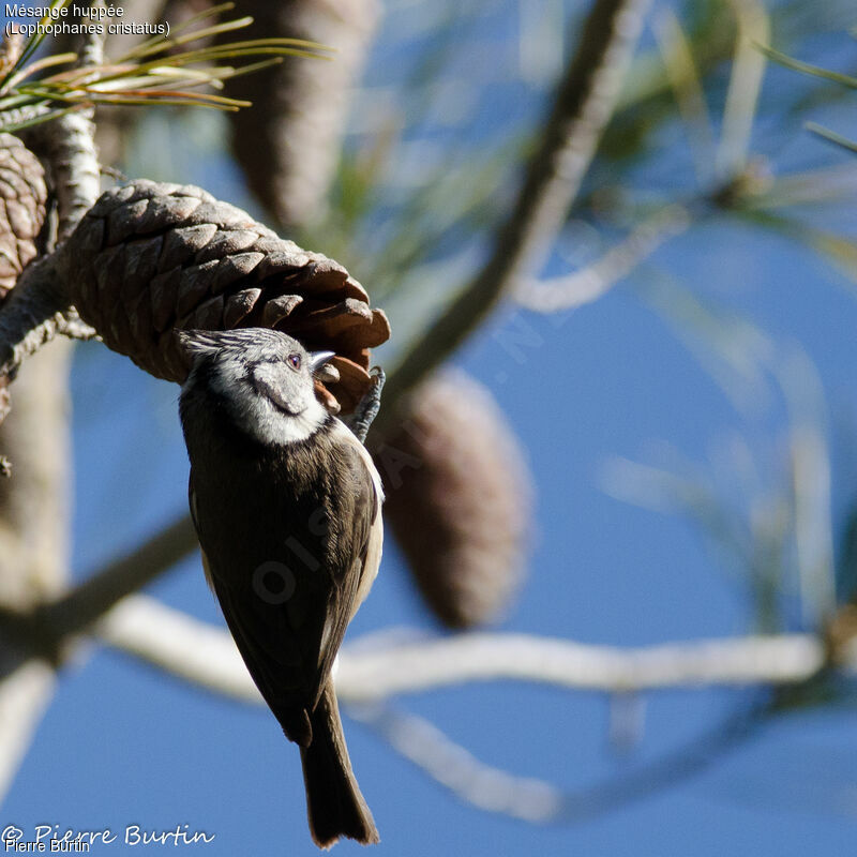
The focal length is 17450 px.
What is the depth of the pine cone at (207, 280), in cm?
349.6
